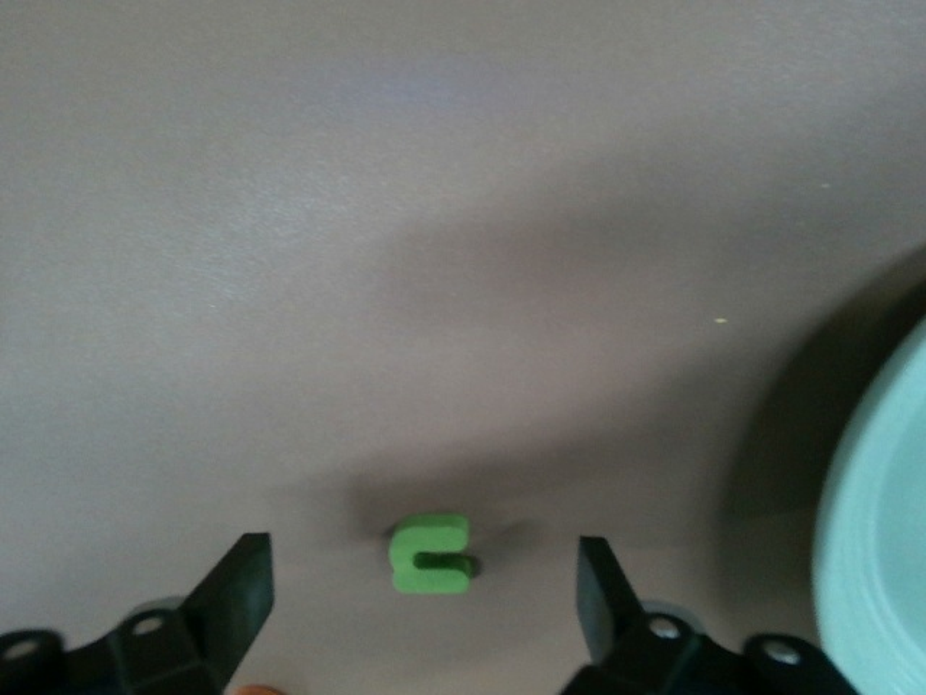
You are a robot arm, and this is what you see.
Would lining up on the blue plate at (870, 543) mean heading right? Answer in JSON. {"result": true}
